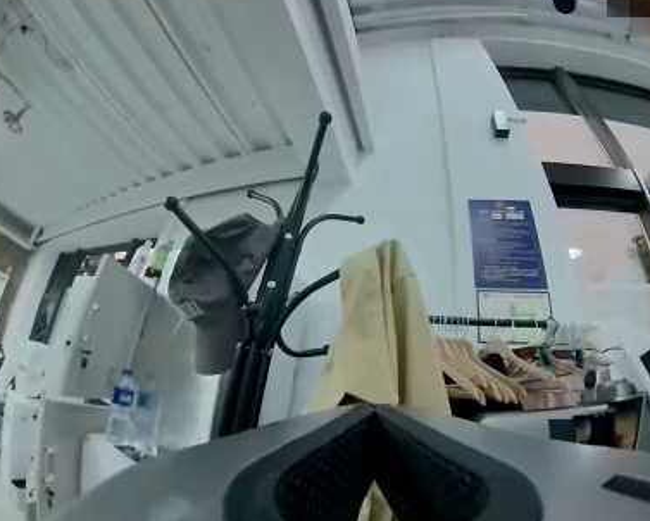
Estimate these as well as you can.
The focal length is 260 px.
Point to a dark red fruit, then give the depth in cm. not found
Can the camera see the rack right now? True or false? true
